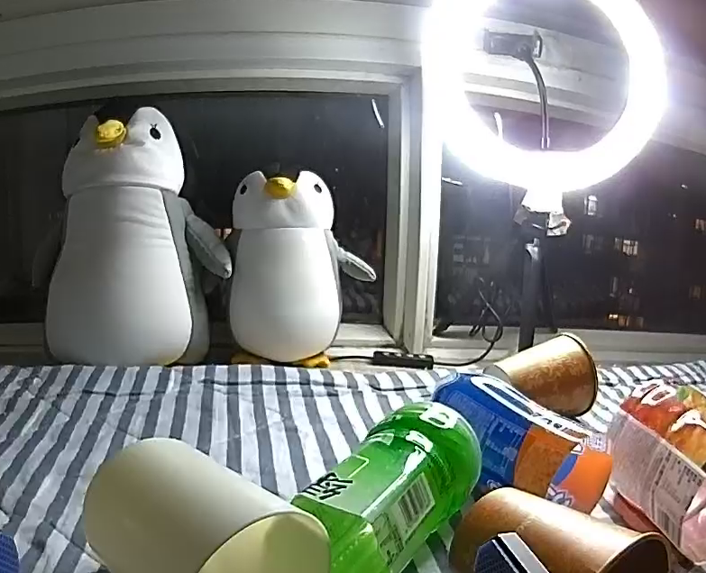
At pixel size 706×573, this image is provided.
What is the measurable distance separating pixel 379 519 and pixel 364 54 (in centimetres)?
51.7

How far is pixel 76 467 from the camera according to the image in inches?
12.56

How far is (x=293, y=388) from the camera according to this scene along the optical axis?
48.4 cm

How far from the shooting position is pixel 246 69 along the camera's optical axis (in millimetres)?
582

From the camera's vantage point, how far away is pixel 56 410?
40.0 centimetres

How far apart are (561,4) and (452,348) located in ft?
1.525

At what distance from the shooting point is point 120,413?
16.06 inches

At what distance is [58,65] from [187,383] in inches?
15.59

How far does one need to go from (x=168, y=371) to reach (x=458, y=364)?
32.4cm

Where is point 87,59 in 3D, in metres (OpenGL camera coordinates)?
(-0.283, 0.268, -0.539)

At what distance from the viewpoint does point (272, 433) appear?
393 millimetres

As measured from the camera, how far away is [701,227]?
767 millimetres

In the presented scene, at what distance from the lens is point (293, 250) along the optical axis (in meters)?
0.559

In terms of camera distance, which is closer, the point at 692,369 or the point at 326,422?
the point at 326,422

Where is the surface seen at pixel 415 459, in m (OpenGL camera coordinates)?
(0.031, -0.081, -0.254)

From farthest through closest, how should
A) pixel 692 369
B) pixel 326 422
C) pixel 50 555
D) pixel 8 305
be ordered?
pixel 8 305, pixel 692 369, pixel 326 422, pixel 50 555

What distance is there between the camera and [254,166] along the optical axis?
25.47 inches

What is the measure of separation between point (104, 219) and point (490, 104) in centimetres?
45.6

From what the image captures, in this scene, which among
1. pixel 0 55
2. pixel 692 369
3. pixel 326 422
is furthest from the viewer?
pixel 692 369

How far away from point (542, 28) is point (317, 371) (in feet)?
1.605

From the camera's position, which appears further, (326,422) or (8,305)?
(8,305)

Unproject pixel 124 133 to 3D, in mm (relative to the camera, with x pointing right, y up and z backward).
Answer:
(-214, 155, -496)

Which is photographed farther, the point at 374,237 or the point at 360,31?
the point at 374,237
